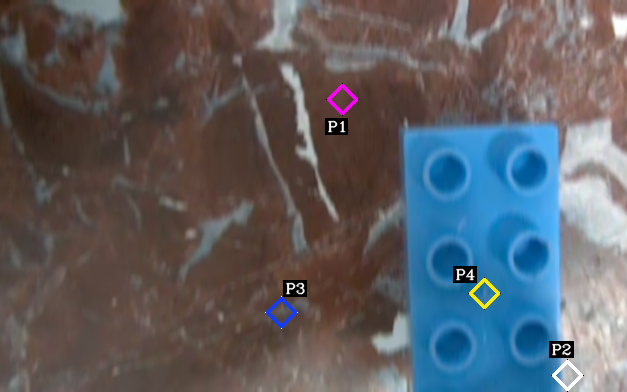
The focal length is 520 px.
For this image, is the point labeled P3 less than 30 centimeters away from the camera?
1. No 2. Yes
2
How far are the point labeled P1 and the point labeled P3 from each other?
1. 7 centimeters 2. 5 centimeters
2
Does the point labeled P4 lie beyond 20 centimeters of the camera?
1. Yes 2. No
2
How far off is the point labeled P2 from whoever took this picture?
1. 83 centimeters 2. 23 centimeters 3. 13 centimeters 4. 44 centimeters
3
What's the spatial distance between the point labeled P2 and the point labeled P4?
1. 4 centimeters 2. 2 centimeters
1
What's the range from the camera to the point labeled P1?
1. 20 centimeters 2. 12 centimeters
2
